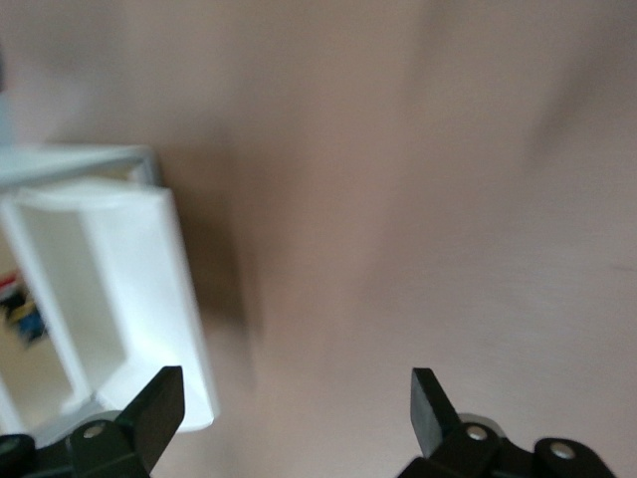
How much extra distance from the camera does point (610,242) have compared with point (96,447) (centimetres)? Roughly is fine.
12 centimetres.
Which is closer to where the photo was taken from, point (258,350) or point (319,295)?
Point (319,295).
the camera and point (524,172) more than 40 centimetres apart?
No.
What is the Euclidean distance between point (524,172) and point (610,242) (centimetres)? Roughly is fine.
6 centimetres.
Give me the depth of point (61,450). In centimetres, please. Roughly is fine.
10 centimetres.
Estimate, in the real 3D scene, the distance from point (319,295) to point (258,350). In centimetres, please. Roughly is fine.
15 centimetres.
